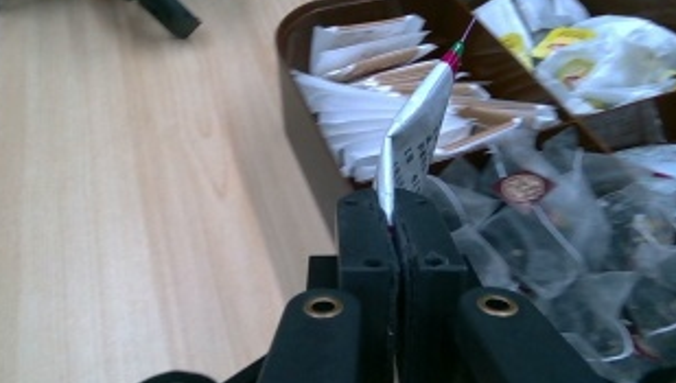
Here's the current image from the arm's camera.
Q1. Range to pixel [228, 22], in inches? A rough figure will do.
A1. 14 in

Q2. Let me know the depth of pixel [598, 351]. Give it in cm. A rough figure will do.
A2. 17 cm

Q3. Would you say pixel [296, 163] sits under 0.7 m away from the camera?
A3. yes

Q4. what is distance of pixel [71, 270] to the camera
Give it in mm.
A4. 234 mm

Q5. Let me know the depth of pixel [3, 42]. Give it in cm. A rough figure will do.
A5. 34 cm

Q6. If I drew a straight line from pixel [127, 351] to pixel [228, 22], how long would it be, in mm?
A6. 255 mm

